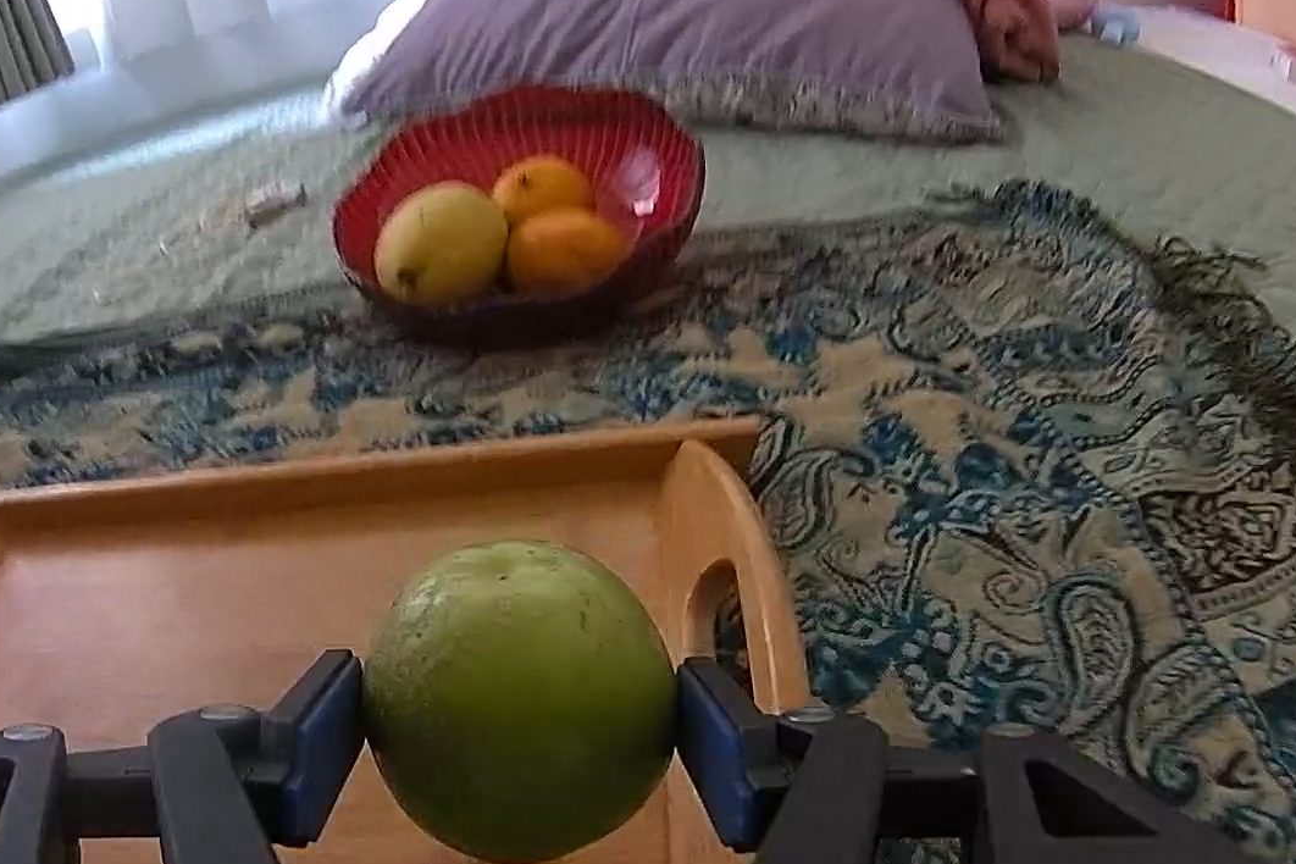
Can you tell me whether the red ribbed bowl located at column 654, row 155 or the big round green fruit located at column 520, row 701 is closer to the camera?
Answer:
the big round green fruit
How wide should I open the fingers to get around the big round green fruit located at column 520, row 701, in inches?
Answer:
1.8 in
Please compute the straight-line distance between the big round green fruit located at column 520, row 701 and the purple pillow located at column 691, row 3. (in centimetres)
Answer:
78.5 cm
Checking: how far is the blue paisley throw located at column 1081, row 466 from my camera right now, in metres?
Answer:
0.292 m
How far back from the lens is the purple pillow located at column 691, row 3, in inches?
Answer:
29.5 in
